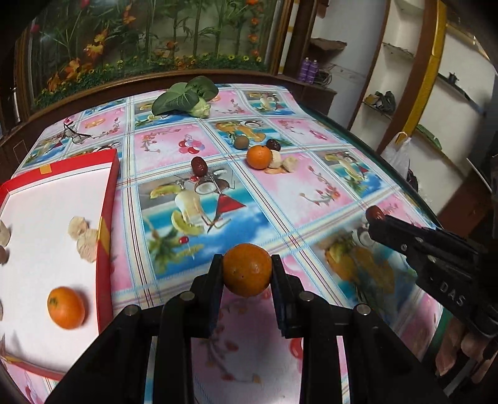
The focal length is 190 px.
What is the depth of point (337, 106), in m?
1.316
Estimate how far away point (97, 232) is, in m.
0.122
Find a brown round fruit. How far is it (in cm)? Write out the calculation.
Position in the image: (246, 263)
Edges: (223, 270), (271, 270)
Span in the image = 271 - 223 = 48 px
Real span ≈ 2.8 cm
Distance from the camera = focal length × real span / span in the image = 190 × 2.8 / 48 = 11.1 cm
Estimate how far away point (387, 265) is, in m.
0.171
